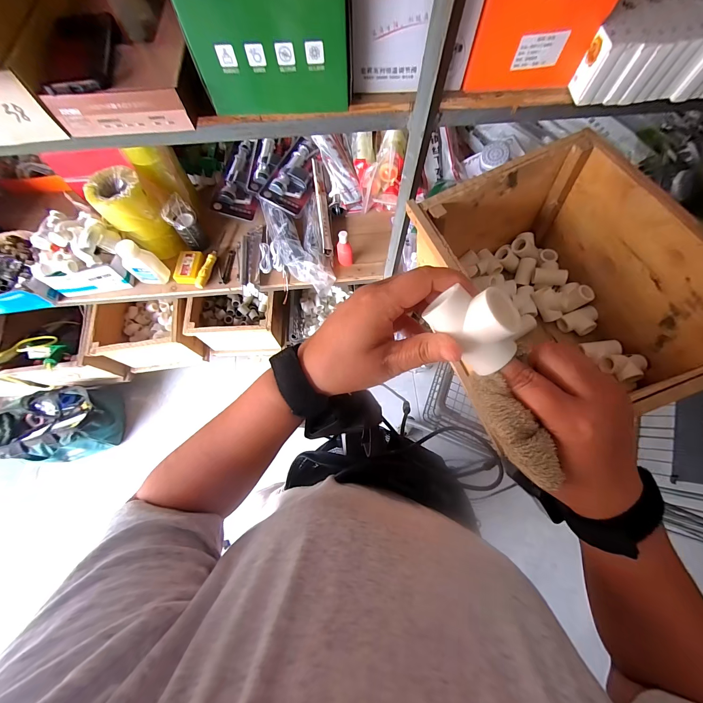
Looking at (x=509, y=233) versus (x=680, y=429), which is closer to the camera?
(x=509, y=233)

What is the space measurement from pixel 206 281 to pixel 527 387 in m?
0.921

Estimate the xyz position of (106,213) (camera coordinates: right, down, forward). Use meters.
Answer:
(-0.618, -0.348, 0.778)

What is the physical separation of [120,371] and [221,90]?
1.200 m

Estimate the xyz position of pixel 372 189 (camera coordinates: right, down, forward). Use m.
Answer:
(0.066, -0.502, 0.956)

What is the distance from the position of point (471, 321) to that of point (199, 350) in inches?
50.74

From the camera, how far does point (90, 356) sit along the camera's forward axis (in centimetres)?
106.4

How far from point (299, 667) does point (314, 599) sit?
29 millimetres

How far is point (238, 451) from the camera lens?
24.1cm

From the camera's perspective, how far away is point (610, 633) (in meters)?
0.254

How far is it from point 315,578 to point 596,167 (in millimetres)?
665

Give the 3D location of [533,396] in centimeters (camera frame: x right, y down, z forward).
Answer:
(11.2, 2.8, 19.0)

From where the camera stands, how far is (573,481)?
0.189m

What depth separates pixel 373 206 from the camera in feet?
3.204

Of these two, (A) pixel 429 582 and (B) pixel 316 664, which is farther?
(A) pixel 429 582

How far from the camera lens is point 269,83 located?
0.473 metres

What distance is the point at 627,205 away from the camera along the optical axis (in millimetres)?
464

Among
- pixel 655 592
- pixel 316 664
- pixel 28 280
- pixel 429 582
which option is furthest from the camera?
pixel 28 280

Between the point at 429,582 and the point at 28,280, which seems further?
the point at 28,280

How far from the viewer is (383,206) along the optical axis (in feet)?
3.215

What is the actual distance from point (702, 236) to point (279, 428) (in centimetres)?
56.7

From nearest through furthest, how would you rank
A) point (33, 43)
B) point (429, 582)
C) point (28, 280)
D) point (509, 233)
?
point (429, 582), point (33, 43), point (509, 233), point (28, 280)

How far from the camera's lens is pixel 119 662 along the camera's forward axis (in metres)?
0.137
